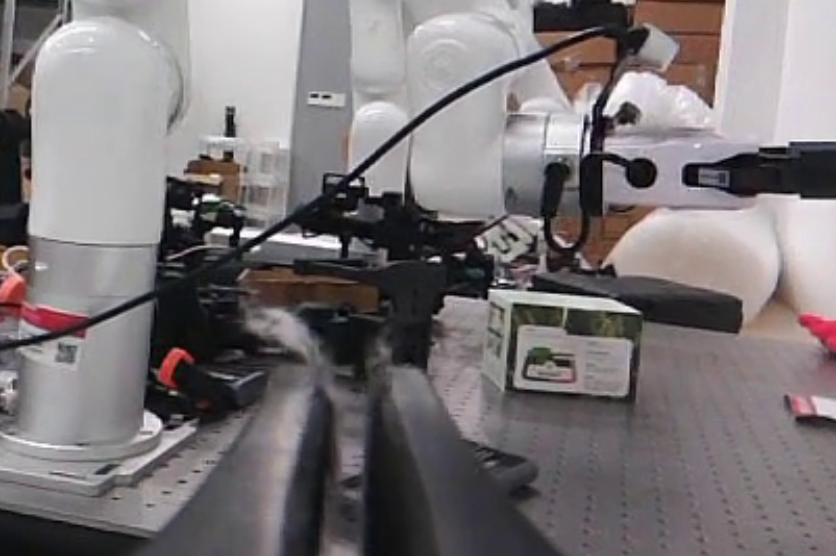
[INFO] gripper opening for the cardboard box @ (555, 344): 104mm
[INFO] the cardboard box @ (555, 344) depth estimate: 1101mm
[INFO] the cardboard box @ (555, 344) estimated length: 163mm
